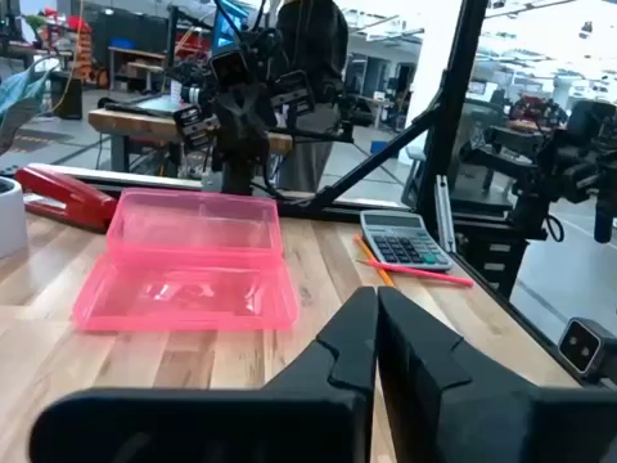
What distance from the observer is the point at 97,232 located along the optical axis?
606 millimetres

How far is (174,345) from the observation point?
39.3cm

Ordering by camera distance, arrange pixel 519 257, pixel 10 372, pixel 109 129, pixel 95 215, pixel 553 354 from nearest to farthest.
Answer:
1. pixel 10 372
2. pixel 553 354
3. pixel 95 215
4. pixel 519 257
5. pixel 109 129

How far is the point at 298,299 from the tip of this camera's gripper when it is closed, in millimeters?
400

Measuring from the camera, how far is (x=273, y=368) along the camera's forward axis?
1.244ft

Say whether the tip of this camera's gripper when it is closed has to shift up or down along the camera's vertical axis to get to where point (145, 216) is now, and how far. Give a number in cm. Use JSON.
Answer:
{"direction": "up", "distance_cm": 3.9}

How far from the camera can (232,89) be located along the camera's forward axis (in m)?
0.626

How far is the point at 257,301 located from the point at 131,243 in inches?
7.62

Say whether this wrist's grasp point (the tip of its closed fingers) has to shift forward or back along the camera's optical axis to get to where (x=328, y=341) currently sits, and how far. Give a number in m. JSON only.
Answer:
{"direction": "back", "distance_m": 0.035}

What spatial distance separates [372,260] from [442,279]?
0.108 metres

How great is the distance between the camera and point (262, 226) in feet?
1.989

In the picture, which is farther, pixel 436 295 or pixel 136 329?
pixel 436 295

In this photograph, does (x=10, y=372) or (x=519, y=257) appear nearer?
(x=10, y=372)

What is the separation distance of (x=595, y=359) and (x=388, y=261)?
28.6 centimetres

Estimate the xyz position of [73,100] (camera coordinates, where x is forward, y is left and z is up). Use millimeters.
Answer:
(4862, 2605, 1457)

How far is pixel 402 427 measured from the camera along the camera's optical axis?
0.076m

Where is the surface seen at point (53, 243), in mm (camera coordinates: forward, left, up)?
(555, 323, -16)

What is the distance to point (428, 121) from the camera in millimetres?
737

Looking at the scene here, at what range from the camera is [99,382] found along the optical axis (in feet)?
1.117

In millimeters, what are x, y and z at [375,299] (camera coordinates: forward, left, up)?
(95, -16, -16)

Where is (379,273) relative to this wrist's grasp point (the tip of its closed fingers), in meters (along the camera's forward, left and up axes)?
(0.489, -0.085, -0.041)

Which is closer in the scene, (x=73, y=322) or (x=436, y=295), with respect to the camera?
(x=73, y=322)

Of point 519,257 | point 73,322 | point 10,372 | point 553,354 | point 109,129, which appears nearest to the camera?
point 10,372

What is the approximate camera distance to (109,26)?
4.496 m

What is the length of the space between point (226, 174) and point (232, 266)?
25.1cm

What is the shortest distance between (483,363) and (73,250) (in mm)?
580

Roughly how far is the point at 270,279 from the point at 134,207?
7.96 inches
